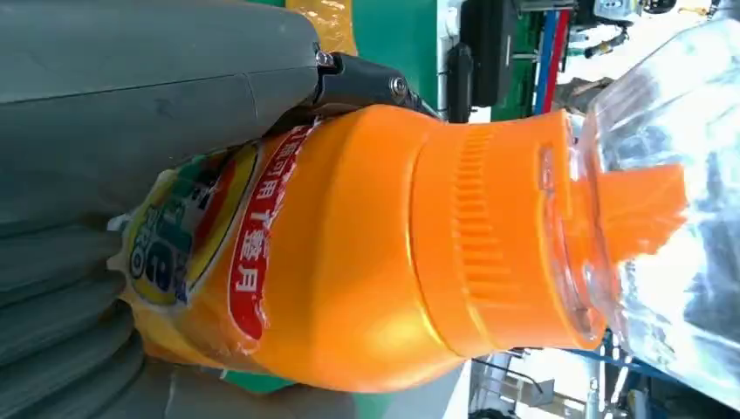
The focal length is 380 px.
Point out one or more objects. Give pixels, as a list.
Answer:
- bottle (366,245)

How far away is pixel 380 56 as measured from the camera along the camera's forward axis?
578mm
